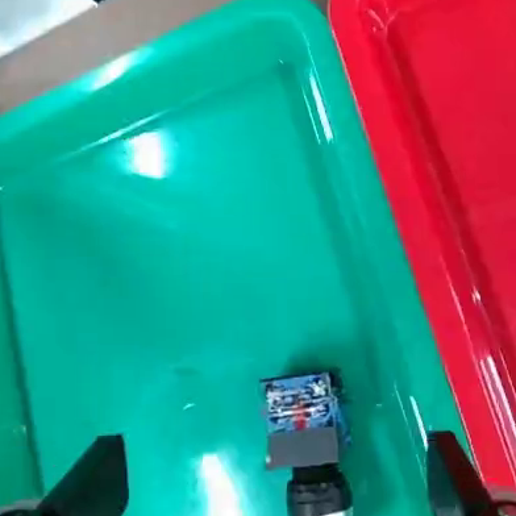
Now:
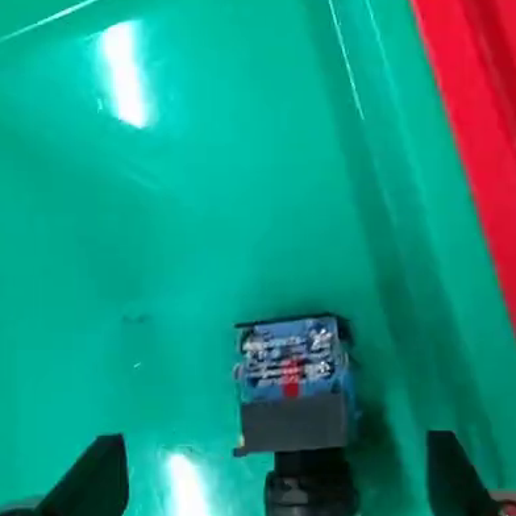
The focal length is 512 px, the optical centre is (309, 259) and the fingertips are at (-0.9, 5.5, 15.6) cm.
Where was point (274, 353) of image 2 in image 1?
[287, 400]
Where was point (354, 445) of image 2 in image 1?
[346, 460]
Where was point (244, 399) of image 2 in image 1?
[269, 431]
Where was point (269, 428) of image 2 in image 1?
[286, 451]
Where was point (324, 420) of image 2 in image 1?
[324, 445]
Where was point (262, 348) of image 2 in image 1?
[279, 396]
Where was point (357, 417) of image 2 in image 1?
[348, 440]
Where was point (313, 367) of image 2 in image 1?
[315, 408]
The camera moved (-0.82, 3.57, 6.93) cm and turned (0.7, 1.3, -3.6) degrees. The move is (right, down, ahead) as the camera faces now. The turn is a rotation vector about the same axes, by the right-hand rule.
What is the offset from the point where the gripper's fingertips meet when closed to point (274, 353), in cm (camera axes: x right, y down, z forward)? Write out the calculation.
In image 1: (287, 400)
Lens distortion: small
With the camera's turn undone = (287, 400) rotated by (-0.7, -1.3, 3.6) degrees = (266, 405)
Shift in y = 405 - 353 = 52 px
Pixels from centre = 405 - 259 = 146 px
Depth = (focal length * move down - pixels from centre * move ahead) / shift = (512 * 3.57 - 146 * 6.93) / 52 = (1827.84 - 1011.78) / 52 = 816.06 / 52 = 15.7 cm
Right of the camera = (x - centre x) * depth / focal length = (274 - 309) * 15.7 / 512 = -1.1 cm
Down from the camera = (y - centre y) * depth / focal length = (353 - 259) * 15.7 / 512 = 2.9 cm
From the fingertips = (right, down, depth) - fingertips = (-1.1, 2.9, 15.7) - (-0.9, 5.5, 15.6) = (-0.2, -2.6, 0.1) cm
If I closed now, would that point be between the fingertips? no
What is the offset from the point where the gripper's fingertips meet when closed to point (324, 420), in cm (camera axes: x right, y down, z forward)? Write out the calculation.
In image 1: (324, 445)
Lens distortion: small
With the camera's turn undone = (324, 445) rotated by (-0.7, -1.3, 3.6) degrees = (300, 452)
Shift in y = 452 - 420 = 32 px
Pixels from centre = 452 - 259 = 193 px
Depth = (focal length * move down - pixels from centre * move ahead) / shift = (512 * 3.57 - 193 * 6.93) / 32 = (1827.84 - 1337.49) / 32 = 490.35 / 32 = 15.3 cm
Right of the camera = (x - centre x) * depth / focal length = (324 - 309) * 15.3 / 512 = 0.4 cm
Down from the camera = (y - centre y) * depth / focal length = (420 - 259) * 15.3 / 512 = 4.8 cm
From the fingertips = (right, down, depth) - fingertips = (0.4, 4.8, 15.3) - (-0.9, 5.5, 15.6) = (1.3, -0.7, -0.3) cm
If I closed now, would that point be between the fingertips? yes
